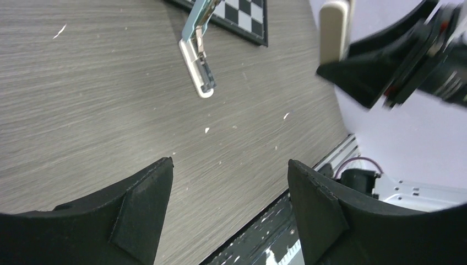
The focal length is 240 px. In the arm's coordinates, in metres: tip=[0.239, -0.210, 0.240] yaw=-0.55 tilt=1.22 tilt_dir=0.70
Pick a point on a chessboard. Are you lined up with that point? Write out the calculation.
Chessboard: pixel (240, 15)
Where the gripper would land if lowered vertically: (122, 176)
Error right in the image ~ 0.184 m
Error up in the image ~ 0.323 m
Image right, in the arm's axes = (cos(yaw), sin(yaw)) = (cos(-0.55), sin(-0.55)) = (0.853, -0.523)
Image up, in the arm's axes = (-sin(yaw), cos(yaw)) = (0.523, 0.853)
Move = error right * image right + error up * image up = 0.184 * (0.853, -0.523) + 0.323 * (0.523, 0.853) = (0.326, 0.179) m
Target = tip + move = (0.239, -0.210) + (0.326, 0.179) = (0.565, -0.031) m
Distance to move = sqrt(0.326**2 + 0.179**2) = 0.372 m
Lined up (within 0.02 m)? 0.372 >= 0.02, so no
